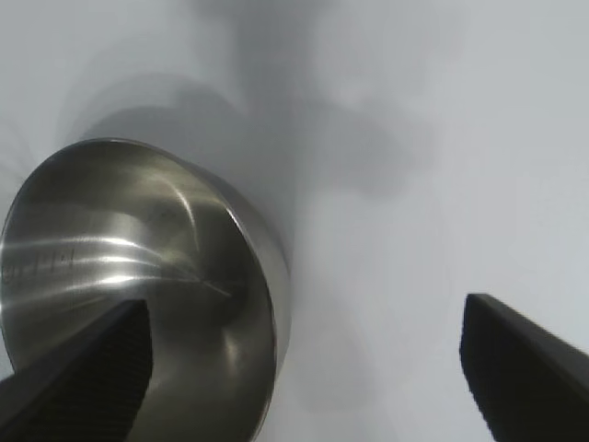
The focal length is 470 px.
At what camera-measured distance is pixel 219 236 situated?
34.6 centimetres

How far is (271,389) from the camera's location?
0.776 feet

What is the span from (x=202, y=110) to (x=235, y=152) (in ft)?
0.134

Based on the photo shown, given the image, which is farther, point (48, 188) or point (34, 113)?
point (34, 113)

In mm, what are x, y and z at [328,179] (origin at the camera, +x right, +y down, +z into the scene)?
(21, -22, 320)

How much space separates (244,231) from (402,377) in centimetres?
15.2

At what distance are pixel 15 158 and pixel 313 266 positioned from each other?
290 millimetres

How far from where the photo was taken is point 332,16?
1.030ft

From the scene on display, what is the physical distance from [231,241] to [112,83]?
0.163 meters

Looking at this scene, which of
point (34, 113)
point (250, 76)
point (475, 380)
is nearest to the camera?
point (475, 380)

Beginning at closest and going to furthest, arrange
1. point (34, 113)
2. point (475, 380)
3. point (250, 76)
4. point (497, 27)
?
point (475, 380) → point (497, 27) → point (250, 76) → point (34, 113)

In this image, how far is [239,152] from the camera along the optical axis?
0.343 meters

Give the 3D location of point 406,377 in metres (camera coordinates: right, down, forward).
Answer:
(0.071, 0.108, 0.309)

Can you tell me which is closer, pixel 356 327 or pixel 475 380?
pixel 475 380

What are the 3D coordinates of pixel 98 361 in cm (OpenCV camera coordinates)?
(-3.9, 2.9, 9.3)

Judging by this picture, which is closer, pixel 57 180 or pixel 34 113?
pixel 57 180

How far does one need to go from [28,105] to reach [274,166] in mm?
238

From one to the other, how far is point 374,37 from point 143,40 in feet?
0.593

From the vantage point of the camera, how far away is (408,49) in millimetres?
298

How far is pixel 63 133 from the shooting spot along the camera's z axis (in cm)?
40.0

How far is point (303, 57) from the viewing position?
0.322 m

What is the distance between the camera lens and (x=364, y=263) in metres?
0.315

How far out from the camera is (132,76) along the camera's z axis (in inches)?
14.66
